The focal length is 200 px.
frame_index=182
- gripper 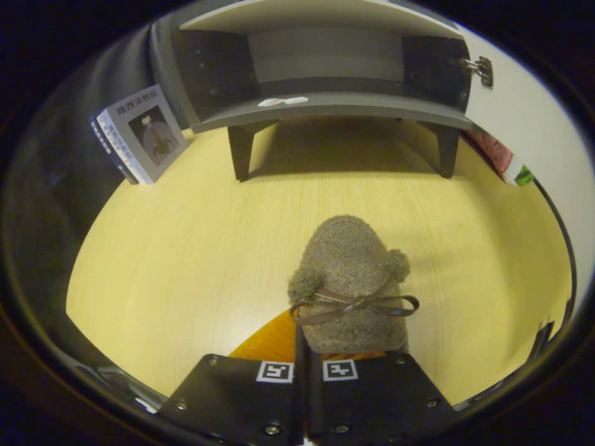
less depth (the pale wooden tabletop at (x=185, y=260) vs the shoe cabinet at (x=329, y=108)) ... the shoe cabinet
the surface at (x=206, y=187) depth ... 30.2 cm
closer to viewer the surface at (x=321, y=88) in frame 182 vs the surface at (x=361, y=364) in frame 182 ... the surface at (x=361, y=364) in frame 182
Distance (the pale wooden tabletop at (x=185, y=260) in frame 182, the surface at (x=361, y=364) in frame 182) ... 22.3 cm
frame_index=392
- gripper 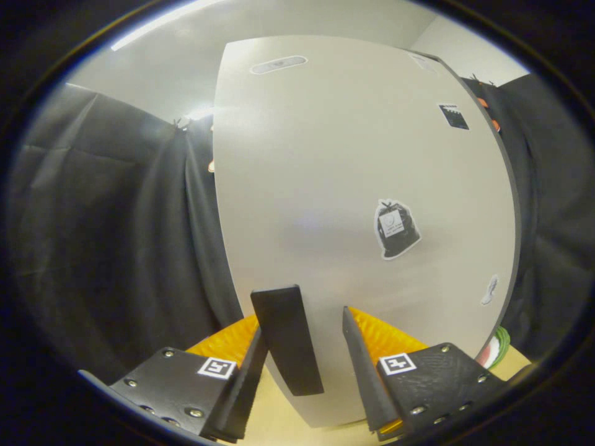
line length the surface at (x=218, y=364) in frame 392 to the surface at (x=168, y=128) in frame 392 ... 103.1 cm
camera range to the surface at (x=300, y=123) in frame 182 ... 42.4 cm
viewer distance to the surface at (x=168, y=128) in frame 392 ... 70.2 cm
